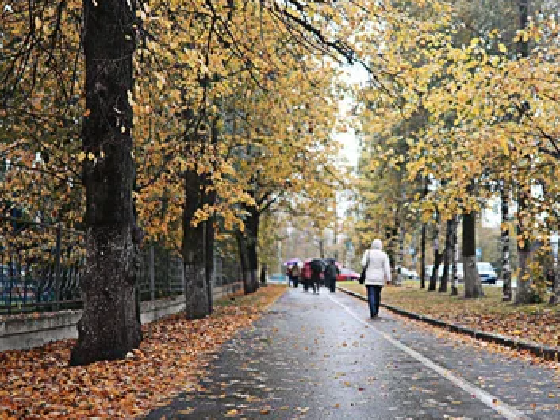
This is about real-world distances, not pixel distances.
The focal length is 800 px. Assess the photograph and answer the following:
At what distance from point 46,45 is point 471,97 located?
26.2ft

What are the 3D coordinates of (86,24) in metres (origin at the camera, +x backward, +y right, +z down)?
(-10.77, -2.55, -2.45)

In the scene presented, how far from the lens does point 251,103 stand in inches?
731

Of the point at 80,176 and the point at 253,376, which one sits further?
the point at 80,176

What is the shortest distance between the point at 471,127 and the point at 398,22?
17.6ft

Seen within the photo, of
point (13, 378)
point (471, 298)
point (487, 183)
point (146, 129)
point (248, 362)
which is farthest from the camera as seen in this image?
point (471, 298)

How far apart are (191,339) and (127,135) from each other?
5656 mm

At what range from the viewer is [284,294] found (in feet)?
154

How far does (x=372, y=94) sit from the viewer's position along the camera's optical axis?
11503mm

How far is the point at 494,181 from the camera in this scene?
60.0 feet

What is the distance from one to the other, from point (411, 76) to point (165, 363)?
5339 mm

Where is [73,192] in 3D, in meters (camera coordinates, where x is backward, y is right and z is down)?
(-17.02, -4.25, -0.37)

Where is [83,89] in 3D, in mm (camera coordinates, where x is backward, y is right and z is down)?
(-11739, -2812, -1734)

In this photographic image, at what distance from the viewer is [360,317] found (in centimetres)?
2203

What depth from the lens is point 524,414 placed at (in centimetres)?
713

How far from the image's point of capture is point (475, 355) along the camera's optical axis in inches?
474

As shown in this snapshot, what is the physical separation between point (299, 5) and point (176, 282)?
17.5 m

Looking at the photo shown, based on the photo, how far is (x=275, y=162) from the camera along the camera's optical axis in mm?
20403

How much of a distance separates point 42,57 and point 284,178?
32.8 ft

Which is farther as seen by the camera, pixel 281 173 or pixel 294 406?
pixel 281 173

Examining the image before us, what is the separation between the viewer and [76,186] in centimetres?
1685

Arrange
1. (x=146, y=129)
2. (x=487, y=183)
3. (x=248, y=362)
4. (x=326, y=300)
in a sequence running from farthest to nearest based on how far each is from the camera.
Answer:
(x=326, y=300) → (x=487, y=183) → (x=146, y=129) → (x=248, y=362)

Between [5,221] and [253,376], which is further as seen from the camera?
[5,221]
